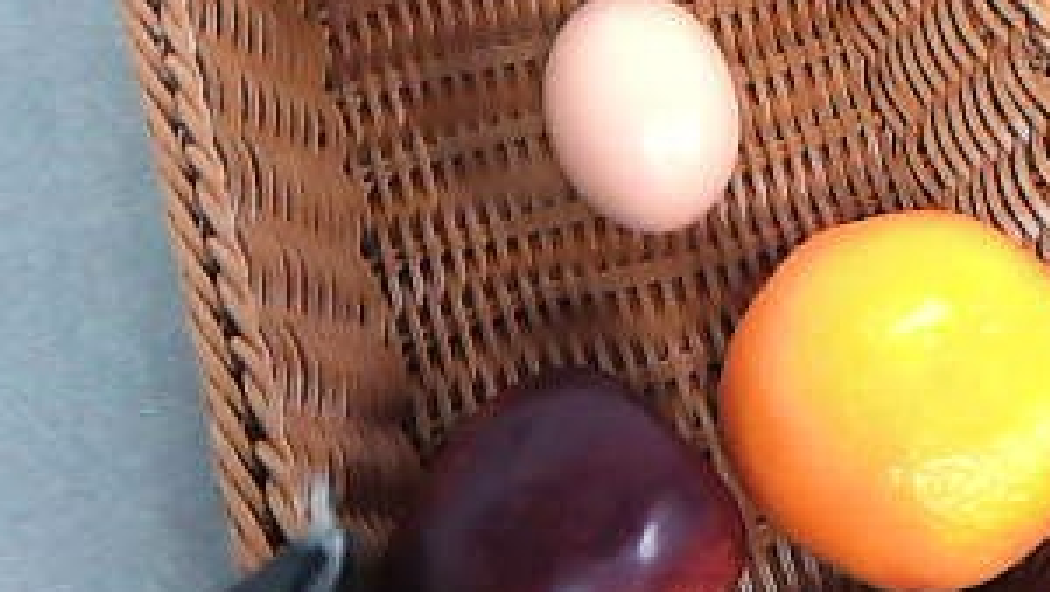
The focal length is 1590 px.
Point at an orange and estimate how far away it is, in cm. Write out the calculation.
Pixel: (915, 369)
Opposite edges: (814, 553), (1017, 247)
Apparent size = sqrt((1017 - 814)^2 + (553 - 247)^2) = 367 px
True size: about 7.3 cm
Distance from the camera = focal length * true size / apparent size = 1590 * 7.3 / 367 = 31.6 cm
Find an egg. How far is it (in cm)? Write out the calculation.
Pixel: (642, 96)
Opposite edges: (544, 112), (736, 112)
Apparent size = 736 - 544 = 192 px
True size: about 4.3 cm
Distance from the camera = focal length * true size / apparent size = 1590 * 4.3 / 192 = 35.6 cm
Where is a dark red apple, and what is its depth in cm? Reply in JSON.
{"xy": [572, 541], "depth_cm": 28.4}
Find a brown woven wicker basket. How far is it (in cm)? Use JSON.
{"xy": [393, 253], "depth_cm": 36.8}
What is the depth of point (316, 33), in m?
0.388
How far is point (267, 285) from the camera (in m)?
0.314
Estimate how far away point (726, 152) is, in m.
0.354
